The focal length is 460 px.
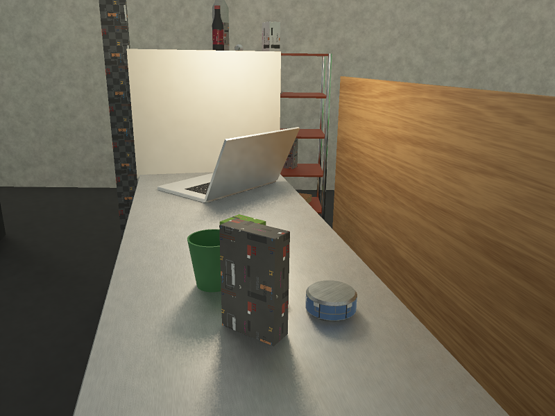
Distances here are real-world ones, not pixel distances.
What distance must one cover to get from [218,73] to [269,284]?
1.151 m

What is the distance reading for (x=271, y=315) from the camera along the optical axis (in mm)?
663

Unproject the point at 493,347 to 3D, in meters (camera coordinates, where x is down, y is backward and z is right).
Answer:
(0.288, -0.953, 0.445)

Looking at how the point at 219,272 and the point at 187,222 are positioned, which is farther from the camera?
the point at 187,222

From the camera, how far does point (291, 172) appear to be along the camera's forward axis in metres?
2.688

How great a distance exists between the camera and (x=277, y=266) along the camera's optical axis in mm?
643

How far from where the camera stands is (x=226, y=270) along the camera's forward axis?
69.2cm

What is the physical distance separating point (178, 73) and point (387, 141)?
29.64 inches

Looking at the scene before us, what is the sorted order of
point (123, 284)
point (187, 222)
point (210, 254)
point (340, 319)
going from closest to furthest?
point (340, 319)
point (210, 254)
point (123, 284)
point (187, 222)

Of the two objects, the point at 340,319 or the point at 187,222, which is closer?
the point at 340,319

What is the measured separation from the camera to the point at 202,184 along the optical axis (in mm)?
1512

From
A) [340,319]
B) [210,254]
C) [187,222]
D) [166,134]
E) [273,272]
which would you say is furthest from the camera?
[166,134]

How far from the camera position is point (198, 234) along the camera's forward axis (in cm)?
86.1

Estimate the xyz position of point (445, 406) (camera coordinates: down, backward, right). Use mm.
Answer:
(242, -562, 205)

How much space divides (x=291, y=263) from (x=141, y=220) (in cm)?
46.1

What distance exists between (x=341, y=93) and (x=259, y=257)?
4.026 feet

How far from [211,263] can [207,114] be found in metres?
0.967

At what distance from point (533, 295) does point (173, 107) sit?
1.255 metres

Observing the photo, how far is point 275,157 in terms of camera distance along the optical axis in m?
1.483

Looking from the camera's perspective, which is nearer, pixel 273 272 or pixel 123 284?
pixel 273 272

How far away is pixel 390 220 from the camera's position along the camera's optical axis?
4.550 ft

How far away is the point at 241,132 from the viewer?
170.4cm

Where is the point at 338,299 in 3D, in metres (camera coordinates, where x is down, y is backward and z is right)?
(0.147, -0.740, 0.097)
